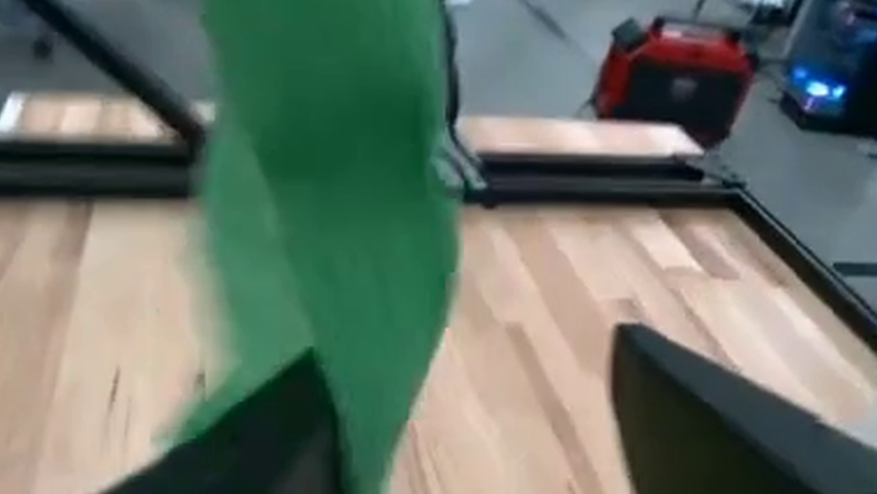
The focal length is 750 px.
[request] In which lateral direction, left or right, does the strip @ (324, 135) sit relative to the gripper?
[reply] left
